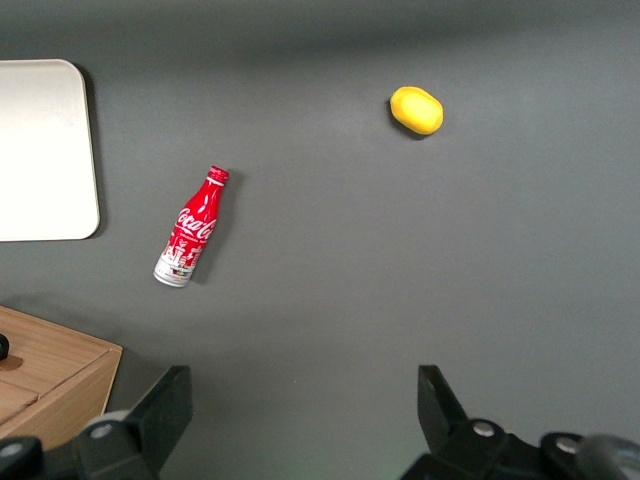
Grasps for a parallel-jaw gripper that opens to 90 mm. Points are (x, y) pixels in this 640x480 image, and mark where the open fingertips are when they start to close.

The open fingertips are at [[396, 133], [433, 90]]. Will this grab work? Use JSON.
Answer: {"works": true}

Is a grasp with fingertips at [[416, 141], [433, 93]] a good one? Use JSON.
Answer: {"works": true}

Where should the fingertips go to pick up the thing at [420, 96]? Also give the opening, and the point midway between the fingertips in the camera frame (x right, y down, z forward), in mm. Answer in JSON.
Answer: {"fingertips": [[399, 132], [430, 91]], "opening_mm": 74, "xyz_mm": [134, -190, 568]}

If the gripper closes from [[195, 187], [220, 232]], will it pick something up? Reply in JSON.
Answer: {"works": true}

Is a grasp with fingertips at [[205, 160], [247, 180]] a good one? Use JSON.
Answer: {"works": false, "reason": "off_balance"}

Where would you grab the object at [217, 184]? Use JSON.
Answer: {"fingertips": [[176, 215], [217, 237]]}

